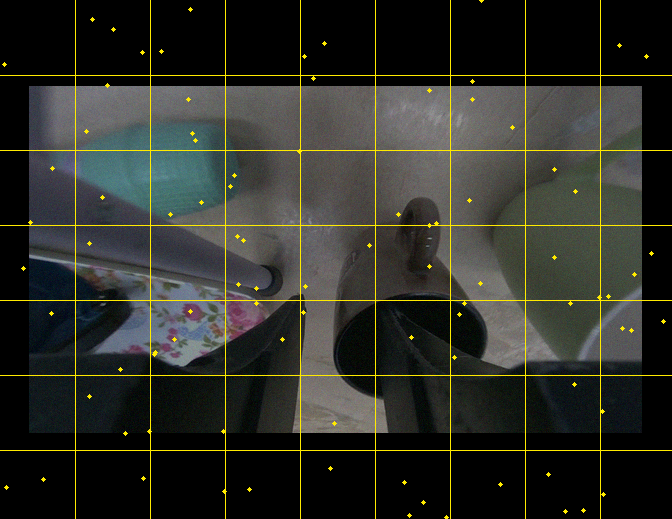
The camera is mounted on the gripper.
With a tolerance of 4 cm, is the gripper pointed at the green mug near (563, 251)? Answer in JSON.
{"value": false}
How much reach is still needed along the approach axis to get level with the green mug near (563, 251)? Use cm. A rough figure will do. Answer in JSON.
{"value_cm": 1}
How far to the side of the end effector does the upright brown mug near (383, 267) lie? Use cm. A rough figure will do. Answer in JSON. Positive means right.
{"right_cm": 2}
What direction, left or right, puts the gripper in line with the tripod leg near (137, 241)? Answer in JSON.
{"value": "left"}
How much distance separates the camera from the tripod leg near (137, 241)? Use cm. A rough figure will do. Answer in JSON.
{"value_cm": 7}
